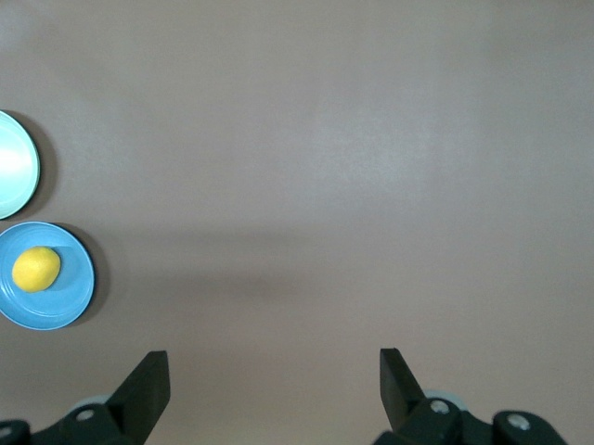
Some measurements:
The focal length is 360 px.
Is the spot at <373, 282> less than 50 centimeters away from where the picture was taken? Write 1 for yes and 0 for no.
0

What is the distance between the camera and the spot at <150, 311>, in cm? Just the number.
66.4

What's the range from the camera to the spot at <181, 275>, in cm? Just the number.
65.3

How far into the scene is the spot at <488, 246>, counting from the camera, in cm? Just the number.
62.2

Check: the spot at <109, 59> nearer than 30 centimeters to camera? Write 1 for yes and 0 for no.
0

